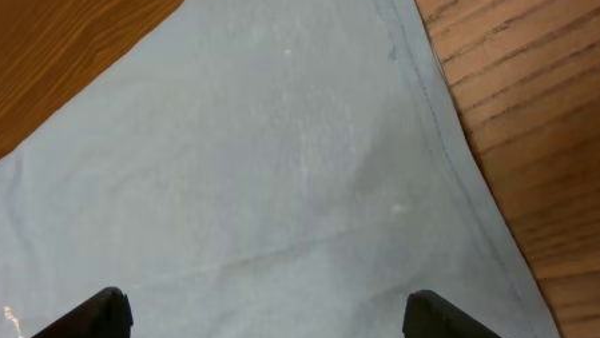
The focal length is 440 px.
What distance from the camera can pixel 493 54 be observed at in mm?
180

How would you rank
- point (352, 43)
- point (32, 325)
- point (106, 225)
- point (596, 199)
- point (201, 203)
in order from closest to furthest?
point (596, 199) → point (352, 43) → point (201, 203) → point (106, 225) → point (32, 325)

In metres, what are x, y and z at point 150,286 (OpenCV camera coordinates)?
(-0.098, 0.077, 0.280)

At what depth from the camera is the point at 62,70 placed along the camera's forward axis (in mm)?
286

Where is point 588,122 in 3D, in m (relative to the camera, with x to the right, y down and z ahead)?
(0.108, -0.018, 0.171)

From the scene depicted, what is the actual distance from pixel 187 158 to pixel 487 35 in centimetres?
16.7

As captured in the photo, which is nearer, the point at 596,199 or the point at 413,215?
the point at 596,199

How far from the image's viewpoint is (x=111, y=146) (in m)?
0.28

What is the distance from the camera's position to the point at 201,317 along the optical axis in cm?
26.5

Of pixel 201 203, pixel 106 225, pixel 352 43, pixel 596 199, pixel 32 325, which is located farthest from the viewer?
pixel 32 325

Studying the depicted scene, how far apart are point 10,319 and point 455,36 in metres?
0.41

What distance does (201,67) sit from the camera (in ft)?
0.78

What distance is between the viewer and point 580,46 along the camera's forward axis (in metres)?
0.17

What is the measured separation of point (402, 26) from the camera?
0.19 m

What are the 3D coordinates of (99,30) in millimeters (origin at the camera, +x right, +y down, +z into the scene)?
(-129, -90, 266)

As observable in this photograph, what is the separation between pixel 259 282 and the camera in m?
0.24

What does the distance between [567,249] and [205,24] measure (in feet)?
0.66

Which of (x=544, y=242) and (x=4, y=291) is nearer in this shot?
(x=544, y=242)

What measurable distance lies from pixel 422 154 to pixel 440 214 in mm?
28

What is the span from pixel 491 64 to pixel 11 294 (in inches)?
15.54

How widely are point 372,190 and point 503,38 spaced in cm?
8.5

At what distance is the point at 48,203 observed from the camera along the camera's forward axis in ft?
1.03

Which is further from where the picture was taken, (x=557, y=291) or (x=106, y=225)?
(x=106, y=225)
